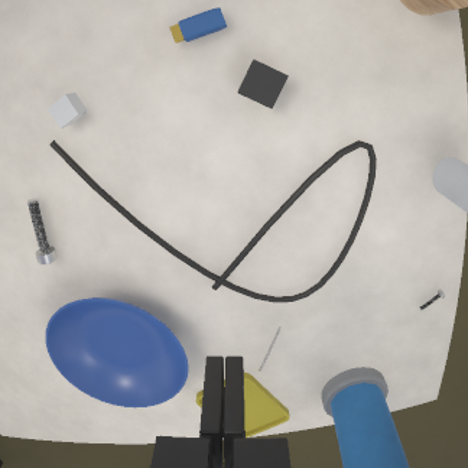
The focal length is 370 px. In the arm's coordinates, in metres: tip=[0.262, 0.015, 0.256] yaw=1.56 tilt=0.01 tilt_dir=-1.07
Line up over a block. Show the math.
Block: pixel (263, 84)
Spot straight below the gripper: (233, 184)
Offset right in the picture ≈ 0.024 m
Offset up in the picture ≈ 0.093 m
Picture right, in the arm's axes = (cos(yaw), sin(yaw)) = (cos(1.56), sin(1.56)) = (0.011, 1.000)
Picture up, in the arm's axes = (-sin(yaw), cos(yaw)) = (-1.000, 0.011)
Move = offset right × picture right + offset up × picture up = 0.024 × (0.011, 1.000) + 0.093 × (-1.000, 0.011) = (-0.093, 0.025) m
New position = tip + move = (0.262, 0.015) + (-0.093, 0.025) = (0.169, 0.040) m
Length of the move = √((-0.093)² + 0.025²) = 0.096 m
Lined up already (within 0.02 m)? 0.096 ≥ 0.02, so no
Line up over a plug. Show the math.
Plug: pixel (198, 25)
Spot straight below the gripper: (233, 184)
Offset right in the picture ≈ -0.027 m
Offset up in the picture ≈ 0.142 m
Picture right, in the arm's axes = (cos(yaw), sin(yaw)) = (cos(1.56), sin(1.56)) = (0.011, 1.000)
Picture up, in the arm's axes = (-sin(yaw), cos(yaw)) = (-1.000, 0.011)
Move = offset right × picture right + offset up × picture up = -0.027 × (0.011, 1.000) + 0.142 × (-1.000, 0.011) = (-0.142, -0.025) m
New position = tip + move = (0.262, 0.015) + (-0.142, -0.025) = (0.120, -0.010) m
Length of the move = √((-0.142)² + (-0.025)²) = 0.144 m
Lined up already (within 0.02 m)? 0.144 ≥ 0.02, so no
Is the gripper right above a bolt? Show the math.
Bolt: pixel (45, 247)
Spot straight below the gripper: (233, 184)
Offset right in the picture ≈ -0.194 m
Offset up in the picture ≈ -0.059 m
Picture right, in the arm's axes = (cos(yaw), sin(yaw)) = (cos(1.56), sin(1.56)) = (0.011, 1.000)
Picture up, in the arm's axes = (-sin(yaw), cos(yaw)) = (-1.000, 0.011)
Move = offset right × picture right + offset up × picture up = -0.194 × (0.011, 1.000) + (-0.059) × (-1.000, 0.011) = (0.057, -0.195) m
New position = tip + move = (0.262, 0.015) + (0.057, -0.195) = (0.319, -0.180) m
Length of the move = √(0.057² + (-0.195)²) = 0.203 m
Lined up (within 0.02 m)? 0.203 ≥ 0.02, so no
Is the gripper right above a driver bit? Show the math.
Driver bit: pixel (270, 348)
Spot straight below the gripper: (233, 184)
Offset right in the picture ≈ 0.045 m
Offset up in the picture ≈ -0.195 m
Picture right, in the arm's axes = (cos(yaw), sin(yaw)) = (cos(1.56), sin(1.56)) = (0.011, 1.000)
Picture up, in the arm's axes = (-sin(yaw), cos(yaw)) = (-1.000, 0.011)
Move = offset right × picture right + offset up × picture up = 0.045 × (0.011, 1.000) + (-0.195) × (-1.000, 0.011) = (0.195, 0.043) m
New position = tip + move = (0.262, 0.015) + (0.195, 0.043) = (0.457, 0.058) m
Length of the move = √(0.195² + 0.043²) = 0.200 m
Lined up (within 0.02 m)? 0.200 ≥ 0.02, so no
